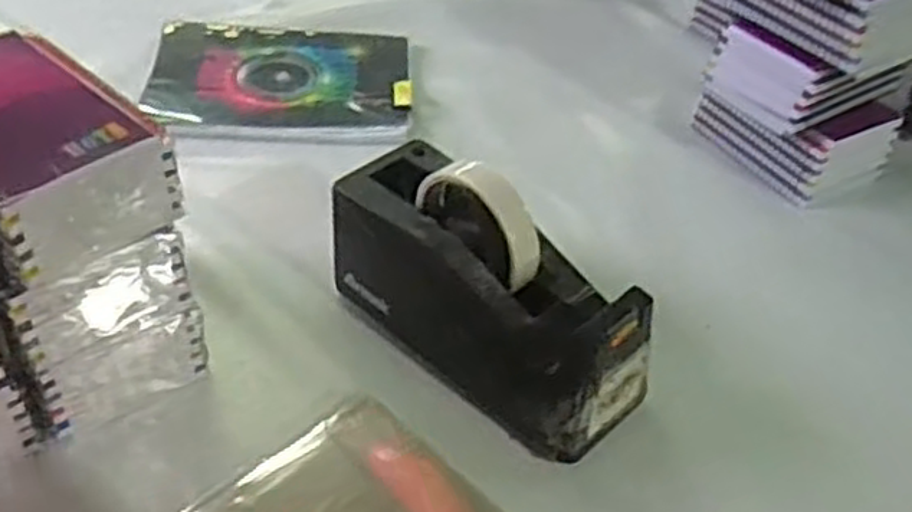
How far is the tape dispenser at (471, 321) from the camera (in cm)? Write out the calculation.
Edge pixels: (336, 180), (632, 411)
True size: about 22.2 cm
Apparent size = sqrt((632 - 336)^2 + (411 - 180)^2) = 375 px
Focal length: about 940 px
Distance = focal length * true size / apparent size = 940 * 22.2 / 375 = 55.6 cm
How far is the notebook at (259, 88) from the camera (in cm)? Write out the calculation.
Edge pixels: (148, 77), (412, 94)
True size: about 22.8 cm
Apparent size = sqrt((412 - 148)^2 + (94 - 77)^2) = 265 px
Distance = focal length * true size / apparent size = 940 * 22.8 / 265 = 80.9 cm
